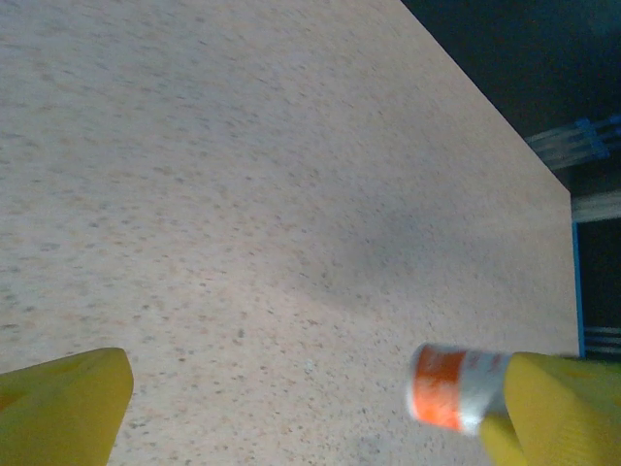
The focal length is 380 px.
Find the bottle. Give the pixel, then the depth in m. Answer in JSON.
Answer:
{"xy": [448, 388], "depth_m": 0.193}

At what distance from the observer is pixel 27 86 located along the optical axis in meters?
0.190

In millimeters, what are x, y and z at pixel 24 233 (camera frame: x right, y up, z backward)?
(-138, 0, -181)

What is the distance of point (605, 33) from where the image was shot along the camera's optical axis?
1.467ft

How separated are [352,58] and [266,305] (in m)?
0.253

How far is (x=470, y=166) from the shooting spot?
1.643 feet

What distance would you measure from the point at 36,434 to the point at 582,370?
0.104 metres

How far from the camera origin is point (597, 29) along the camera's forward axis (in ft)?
1.455

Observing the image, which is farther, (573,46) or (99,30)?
(573,46)

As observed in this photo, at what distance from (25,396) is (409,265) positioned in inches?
13.71

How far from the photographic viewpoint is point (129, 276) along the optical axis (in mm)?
209

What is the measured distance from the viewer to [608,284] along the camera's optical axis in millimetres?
740

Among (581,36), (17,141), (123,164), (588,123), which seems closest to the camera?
(17,141)

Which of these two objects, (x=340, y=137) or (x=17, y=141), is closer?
(x=17, y=141)

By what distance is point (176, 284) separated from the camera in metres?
0.225

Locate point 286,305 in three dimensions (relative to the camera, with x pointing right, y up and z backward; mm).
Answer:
(-17, -53, -276)

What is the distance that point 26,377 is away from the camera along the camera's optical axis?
73mm

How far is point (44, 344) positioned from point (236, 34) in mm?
236
